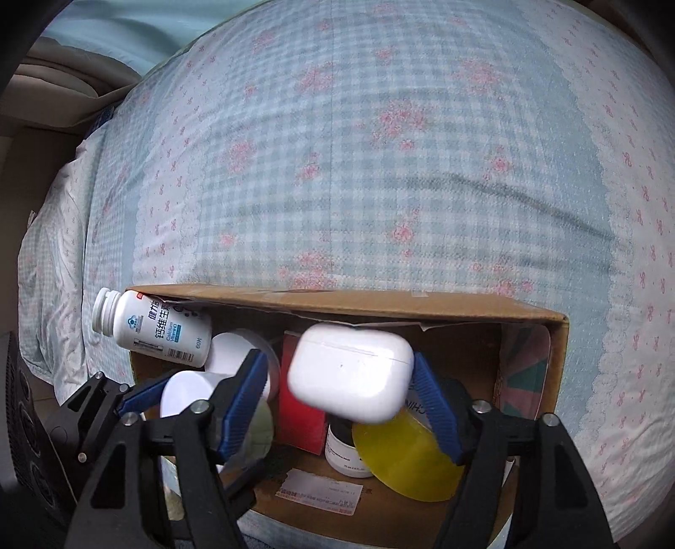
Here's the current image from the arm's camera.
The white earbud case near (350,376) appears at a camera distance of 9.9 cm.
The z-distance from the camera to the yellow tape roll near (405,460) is 11.1 cm.
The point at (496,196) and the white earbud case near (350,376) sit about 17.1 cm from each other.
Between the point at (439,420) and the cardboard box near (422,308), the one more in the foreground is the point at (439,420).
